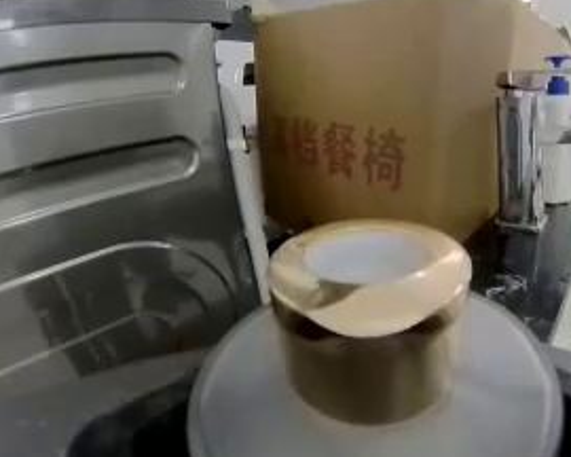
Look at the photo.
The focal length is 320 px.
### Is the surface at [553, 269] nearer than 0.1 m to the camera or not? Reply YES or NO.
NO.

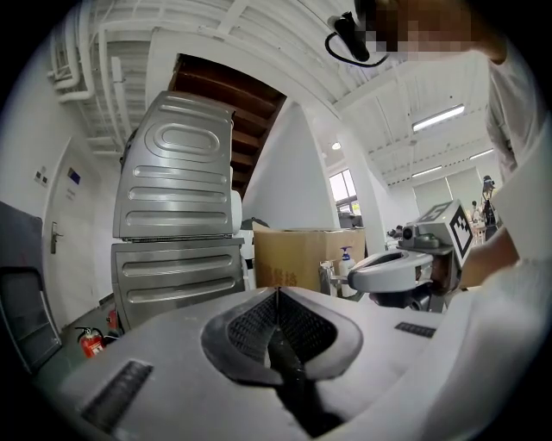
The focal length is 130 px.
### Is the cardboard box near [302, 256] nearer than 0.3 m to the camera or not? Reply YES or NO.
NO.

